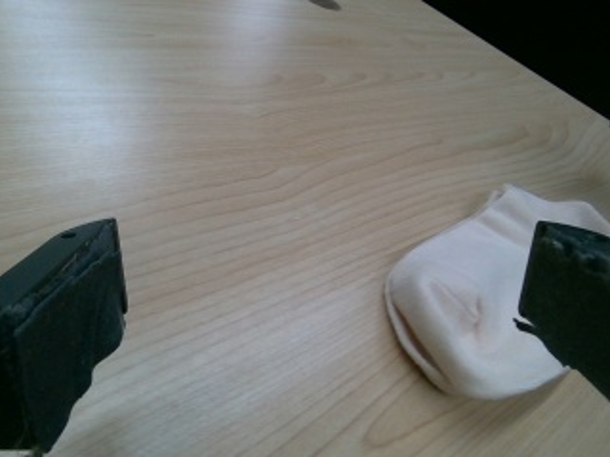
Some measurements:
the surface at (x=35, y=113) to the surface at (x=395, y=195) dist: 19 centimeters.
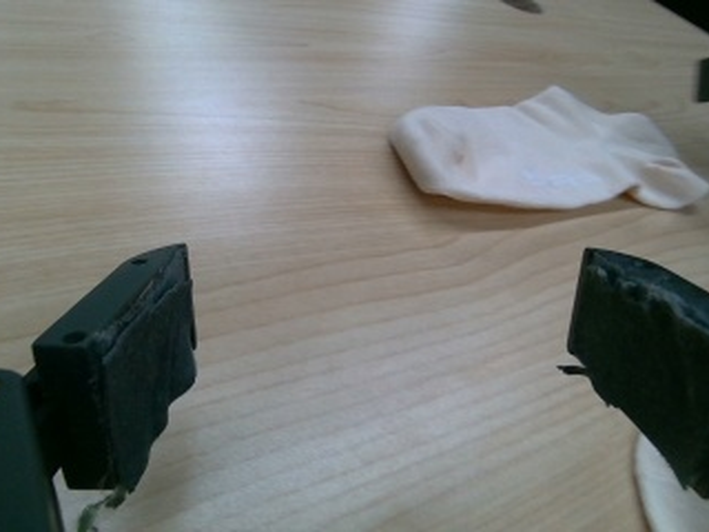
the surface at (x=326, y=366) to the surface at (x=295, y=291) dist: 3 centimeters.
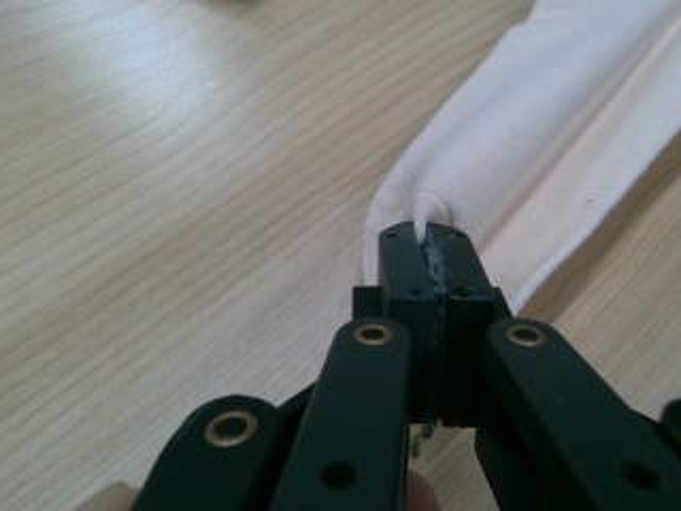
the surface at (x=154, y=279) to the surface at (x=130, y=84) dist: 9 centimeters.
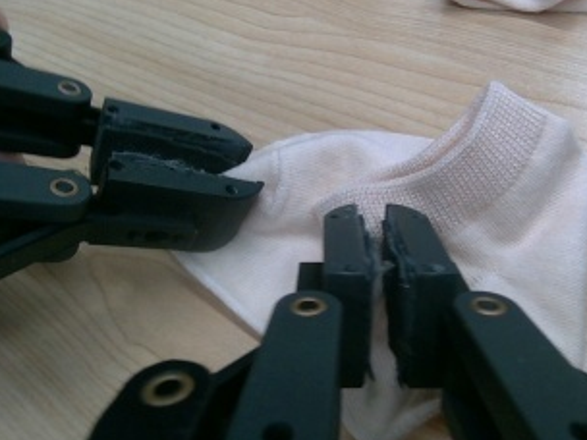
the surface at (x=371, y=236) to the surface at (x=213, y=271) dist: 5 centimeters.
